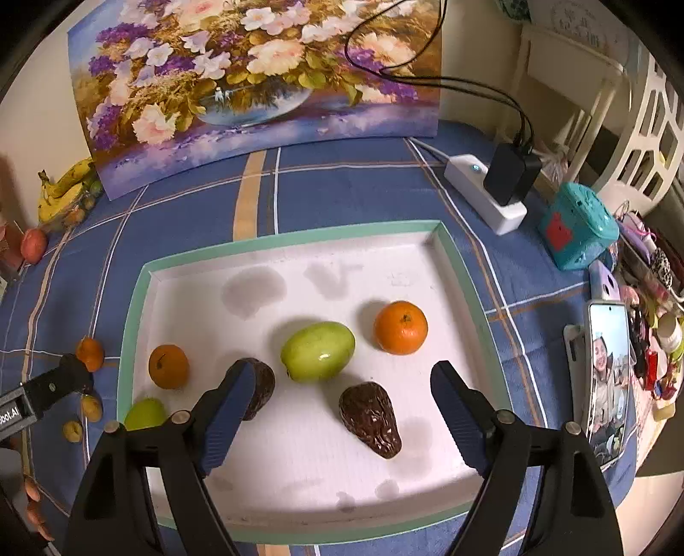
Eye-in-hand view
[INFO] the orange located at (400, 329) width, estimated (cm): 3.7
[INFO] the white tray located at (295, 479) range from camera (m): 0.146
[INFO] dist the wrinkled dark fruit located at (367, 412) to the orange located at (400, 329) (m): 0.058
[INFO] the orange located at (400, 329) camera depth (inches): 6.6
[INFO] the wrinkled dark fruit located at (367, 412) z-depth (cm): 14.6
